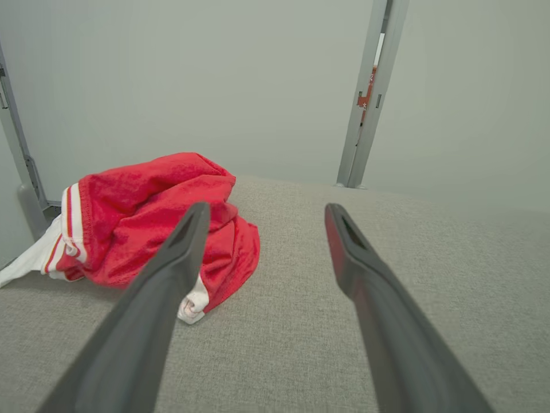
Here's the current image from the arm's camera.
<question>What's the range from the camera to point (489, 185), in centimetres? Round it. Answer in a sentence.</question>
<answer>Point (489, 185) sits 83cm from the camera.</answer>
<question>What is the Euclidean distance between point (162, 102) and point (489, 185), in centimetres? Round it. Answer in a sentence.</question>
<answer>The vector from point (162, 102) to point (489, 185) has a length of 97cm.</answer>
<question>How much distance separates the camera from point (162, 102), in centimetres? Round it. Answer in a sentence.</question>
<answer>Seen from the camera, point (162, 102) lies at a depth of 76cm.</answer>
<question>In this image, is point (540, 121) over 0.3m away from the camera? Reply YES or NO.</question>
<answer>YES</answer>
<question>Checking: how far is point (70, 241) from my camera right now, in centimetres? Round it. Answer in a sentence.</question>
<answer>Point (70, 241) lies at roughly 22cm from the camera.</answer>
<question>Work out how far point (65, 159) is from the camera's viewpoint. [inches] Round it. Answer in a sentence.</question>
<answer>Point (65, 159) appears at a camera distance of 34in.</answer>
